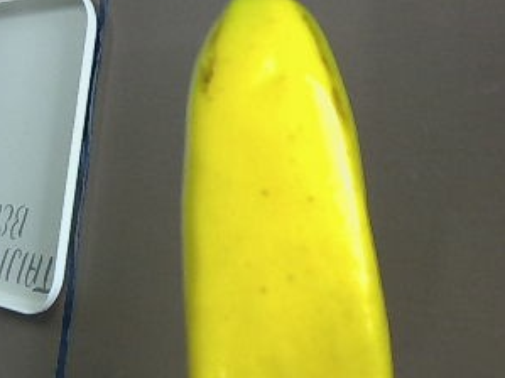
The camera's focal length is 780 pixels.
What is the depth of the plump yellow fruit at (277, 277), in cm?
14.1
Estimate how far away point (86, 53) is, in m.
0.626
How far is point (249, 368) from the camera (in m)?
0.132
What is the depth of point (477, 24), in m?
0.421
